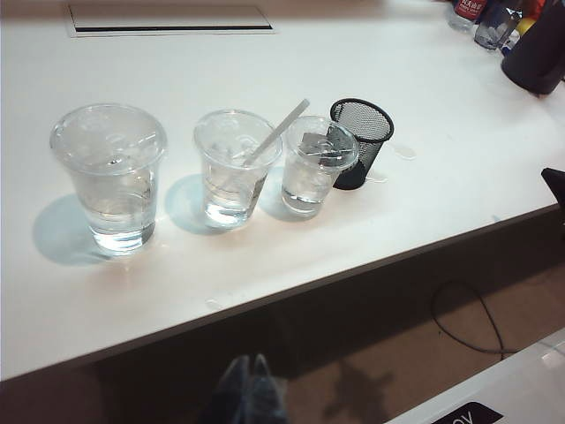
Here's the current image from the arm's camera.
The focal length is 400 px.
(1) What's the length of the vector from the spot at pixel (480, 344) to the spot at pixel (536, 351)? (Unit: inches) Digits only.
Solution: 34.1
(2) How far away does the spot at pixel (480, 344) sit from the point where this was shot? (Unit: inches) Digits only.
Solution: 48.8
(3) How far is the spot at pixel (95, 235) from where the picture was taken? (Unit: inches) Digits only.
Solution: 17.0
